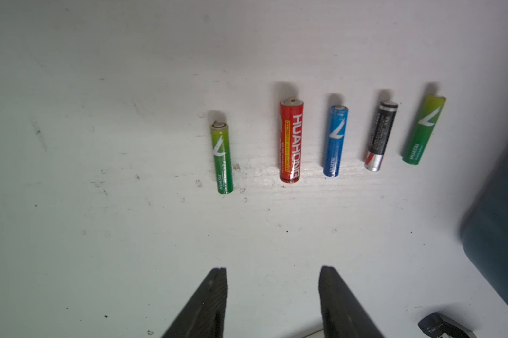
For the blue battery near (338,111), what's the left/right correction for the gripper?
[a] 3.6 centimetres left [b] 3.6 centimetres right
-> b
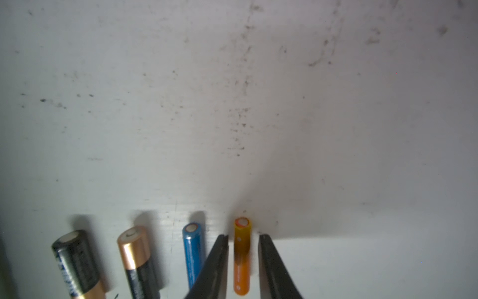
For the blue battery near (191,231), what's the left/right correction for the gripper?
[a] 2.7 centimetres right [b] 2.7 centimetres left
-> b
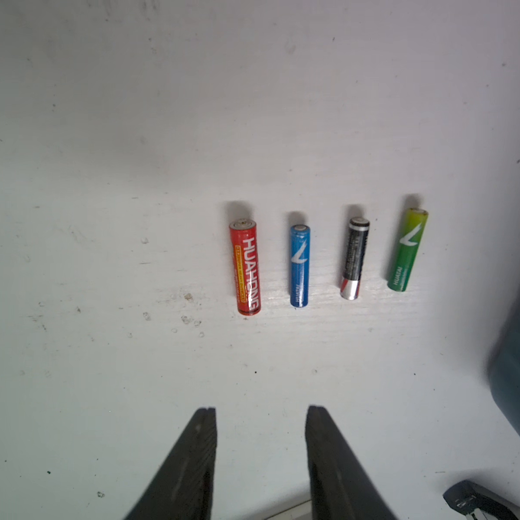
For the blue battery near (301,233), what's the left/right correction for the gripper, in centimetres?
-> 1.8 centimetres right
